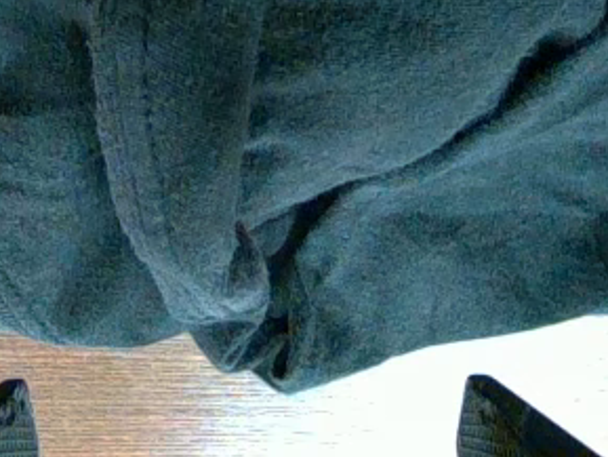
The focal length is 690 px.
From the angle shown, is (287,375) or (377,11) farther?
(287,375)

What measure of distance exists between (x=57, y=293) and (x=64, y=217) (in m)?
0.018

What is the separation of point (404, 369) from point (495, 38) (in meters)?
0.117

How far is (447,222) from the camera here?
0.188 meters

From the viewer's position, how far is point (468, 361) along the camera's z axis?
22.6cm

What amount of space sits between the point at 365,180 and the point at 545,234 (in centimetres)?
6.3

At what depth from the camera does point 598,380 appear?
0.807ft

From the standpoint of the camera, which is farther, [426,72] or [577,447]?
[426,72]

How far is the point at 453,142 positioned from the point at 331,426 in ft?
0.361

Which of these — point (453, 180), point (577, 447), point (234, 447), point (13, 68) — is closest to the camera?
point (577, 447)

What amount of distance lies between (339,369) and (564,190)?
7.9 cm

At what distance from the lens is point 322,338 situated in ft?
0.630

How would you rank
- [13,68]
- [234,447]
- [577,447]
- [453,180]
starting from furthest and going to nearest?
[234,447]
[453,180]
[13,68]
[577,447]

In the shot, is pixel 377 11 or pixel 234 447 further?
pixel 234 447

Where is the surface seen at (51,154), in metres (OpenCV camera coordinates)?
(-0.049, -0.014, 0.129)

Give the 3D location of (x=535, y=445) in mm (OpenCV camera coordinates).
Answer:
(24, 23, 76)

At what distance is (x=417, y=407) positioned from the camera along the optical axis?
0.234m

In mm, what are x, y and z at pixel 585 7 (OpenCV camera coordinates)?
(61, -48, 148)

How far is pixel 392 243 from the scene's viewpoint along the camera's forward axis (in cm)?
18.6

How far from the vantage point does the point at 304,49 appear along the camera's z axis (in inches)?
5.04

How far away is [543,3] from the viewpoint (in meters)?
0.139

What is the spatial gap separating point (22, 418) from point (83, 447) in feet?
0.430

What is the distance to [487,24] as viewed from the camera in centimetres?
13.6
